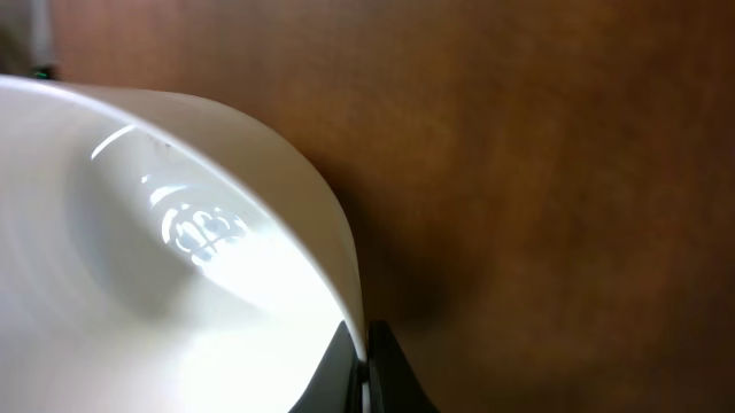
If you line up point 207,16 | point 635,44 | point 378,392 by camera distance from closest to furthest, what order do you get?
point 378,392 → point 635,44 → point 207,16

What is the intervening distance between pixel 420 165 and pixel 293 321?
72 millimetres

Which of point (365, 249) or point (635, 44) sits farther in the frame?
point (365, 249)

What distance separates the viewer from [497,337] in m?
0.12

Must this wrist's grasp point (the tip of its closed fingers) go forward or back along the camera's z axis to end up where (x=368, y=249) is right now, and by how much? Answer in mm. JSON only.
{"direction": "forward", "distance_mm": 29}

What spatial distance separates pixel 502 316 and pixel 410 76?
3.10 inches

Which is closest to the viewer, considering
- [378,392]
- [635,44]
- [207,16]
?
[378,392]

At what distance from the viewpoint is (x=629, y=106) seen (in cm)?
9.3

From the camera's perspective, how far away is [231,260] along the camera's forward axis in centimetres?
13.4

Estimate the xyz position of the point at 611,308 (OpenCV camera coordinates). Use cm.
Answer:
(7.0, 2.9, 10.7)

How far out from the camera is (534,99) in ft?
0.32

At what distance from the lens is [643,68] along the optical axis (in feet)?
0.30

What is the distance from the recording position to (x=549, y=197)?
10.4 centimetres

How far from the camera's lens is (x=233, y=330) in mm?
138

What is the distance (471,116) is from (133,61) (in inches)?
4.63

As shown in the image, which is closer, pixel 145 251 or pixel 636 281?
pixel 636 281

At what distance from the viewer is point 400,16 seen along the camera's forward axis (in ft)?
0.34

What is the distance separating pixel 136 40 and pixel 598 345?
181 mm

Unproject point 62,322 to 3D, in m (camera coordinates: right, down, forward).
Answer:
(-0.103, 0.039, 0.124)

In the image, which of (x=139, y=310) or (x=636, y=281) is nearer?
(x=636, y=281)

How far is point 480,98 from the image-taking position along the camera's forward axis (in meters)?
0.10

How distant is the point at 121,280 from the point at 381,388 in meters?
0.12

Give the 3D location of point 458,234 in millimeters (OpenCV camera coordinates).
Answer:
(27, 8, 114)

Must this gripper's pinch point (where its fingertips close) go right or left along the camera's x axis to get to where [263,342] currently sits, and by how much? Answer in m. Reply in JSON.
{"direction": "left", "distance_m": 0.038}

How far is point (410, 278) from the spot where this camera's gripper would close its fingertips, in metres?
0.03

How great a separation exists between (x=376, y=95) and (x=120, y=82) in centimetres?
9.7

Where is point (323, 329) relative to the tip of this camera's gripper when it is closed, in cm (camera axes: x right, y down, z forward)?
(-1.5, 0.9, 3.4)
